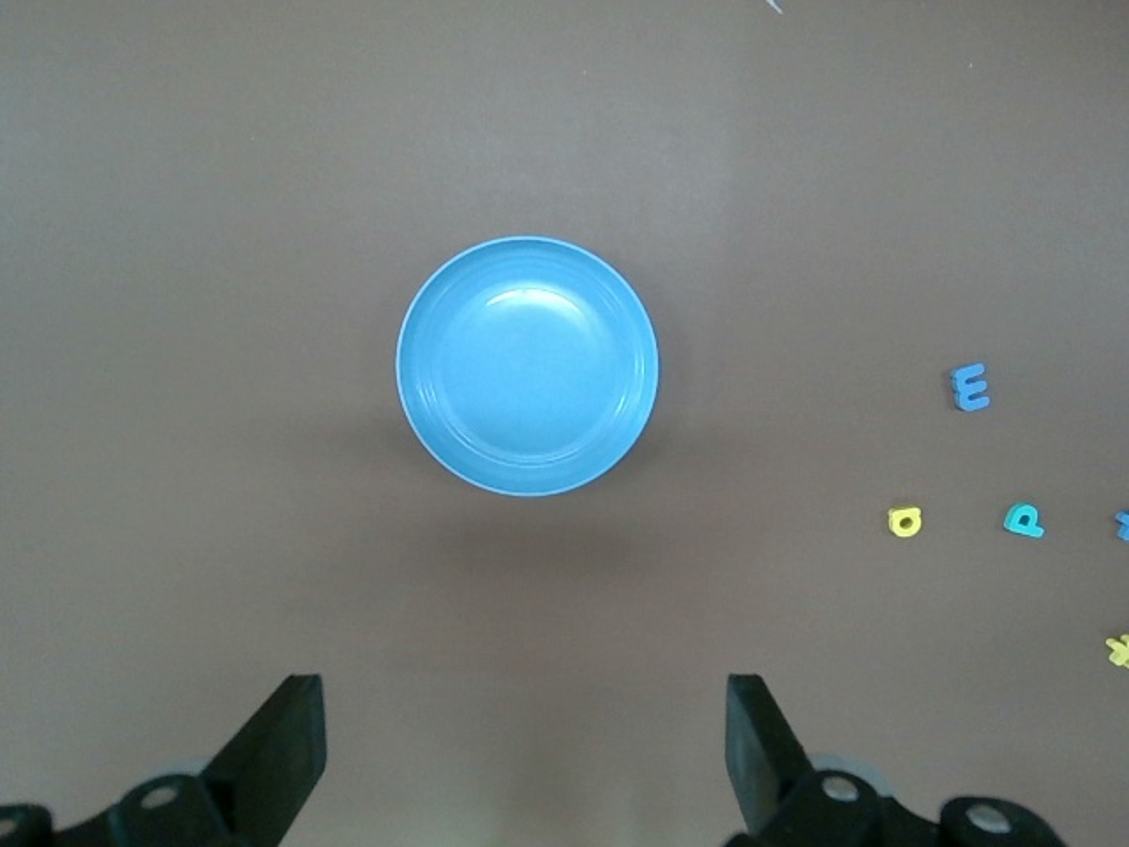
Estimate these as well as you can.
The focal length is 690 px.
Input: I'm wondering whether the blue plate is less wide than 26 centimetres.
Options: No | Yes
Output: Yes
